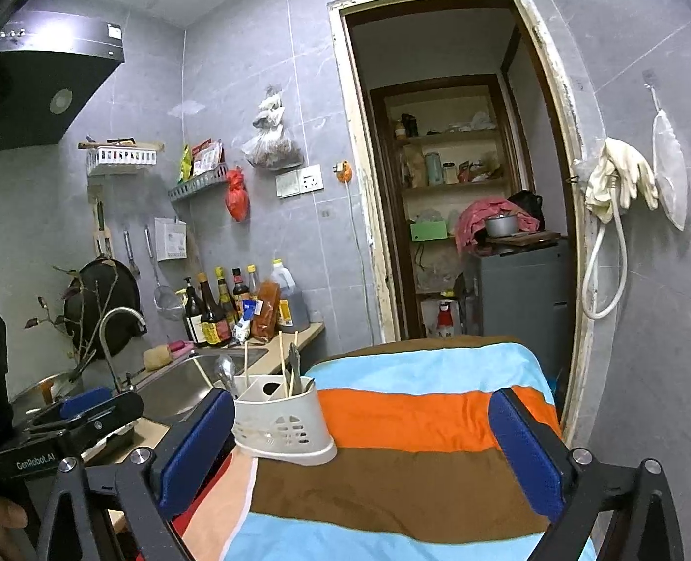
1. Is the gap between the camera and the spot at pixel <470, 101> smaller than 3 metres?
yes
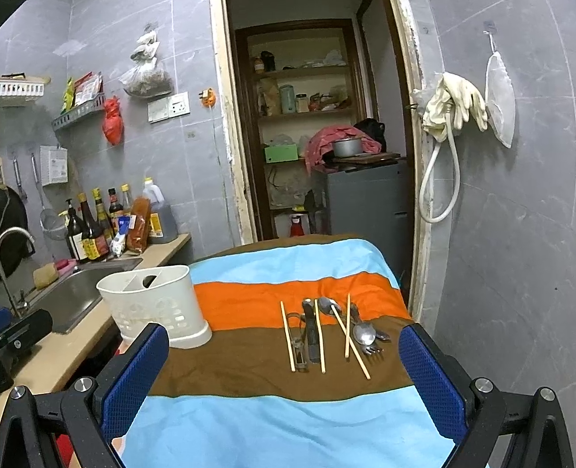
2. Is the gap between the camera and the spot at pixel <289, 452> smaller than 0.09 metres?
no
